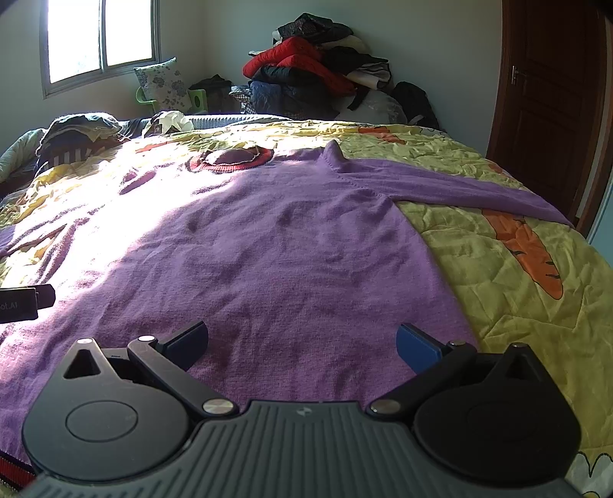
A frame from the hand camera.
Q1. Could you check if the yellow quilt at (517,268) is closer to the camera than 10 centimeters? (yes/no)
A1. no

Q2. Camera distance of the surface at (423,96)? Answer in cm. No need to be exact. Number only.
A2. 162

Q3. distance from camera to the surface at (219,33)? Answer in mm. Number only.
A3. 2051

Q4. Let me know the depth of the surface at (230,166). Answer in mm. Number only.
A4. 465

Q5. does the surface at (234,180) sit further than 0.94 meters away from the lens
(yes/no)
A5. no

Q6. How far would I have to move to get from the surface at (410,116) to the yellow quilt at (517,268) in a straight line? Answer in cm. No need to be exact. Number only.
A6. 166

